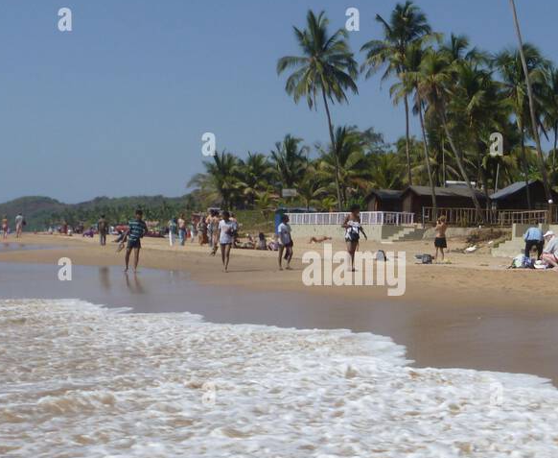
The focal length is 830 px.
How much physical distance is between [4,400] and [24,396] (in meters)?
0.22

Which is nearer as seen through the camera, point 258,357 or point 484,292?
point 258,357

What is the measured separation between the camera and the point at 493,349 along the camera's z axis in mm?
10088

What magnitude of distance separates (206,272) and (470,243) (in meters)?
16.9

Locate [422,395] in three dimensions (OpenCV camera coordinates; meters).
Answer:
(1.29, 1.49, 7.25)

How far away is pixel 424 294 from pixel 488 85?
38062 mm

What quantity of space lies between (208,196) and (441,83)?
35.0 m

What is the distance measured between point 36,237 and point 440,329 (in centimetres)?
7427

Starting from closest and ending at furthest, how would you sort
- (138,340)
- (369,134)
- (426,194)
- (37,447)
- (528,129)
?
(37,447), (138,340), (426,194), (528,129), (369,134)

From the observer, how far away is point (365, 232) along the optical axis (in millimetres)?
46258

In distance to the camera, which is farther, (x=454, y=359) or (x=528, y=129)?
(x=528, y=129)

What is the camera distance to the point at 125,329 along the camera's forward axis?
12378mm

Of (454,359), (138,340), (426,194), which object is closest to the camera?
(454,359)

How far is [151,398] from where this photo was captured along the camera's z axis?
7222 millimetres

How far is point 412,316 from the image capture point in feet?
45.5

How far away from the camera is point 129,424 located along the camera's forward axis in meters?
6.27

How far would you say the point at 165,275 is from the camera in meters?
27.0

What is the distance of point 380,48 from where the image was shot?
54.9m

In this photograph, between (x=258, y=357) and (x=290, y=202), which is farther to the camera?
(x=290, y=202)

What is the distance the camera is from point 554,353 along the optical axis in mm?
9688

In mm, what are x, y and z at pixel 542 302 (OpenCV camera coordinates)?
(5242, 1455, 16011)

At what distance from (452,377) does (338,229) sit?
4065 centimetres

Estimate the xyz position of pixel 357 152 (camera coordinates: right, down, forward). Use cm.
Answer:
(610, -586, 6443)
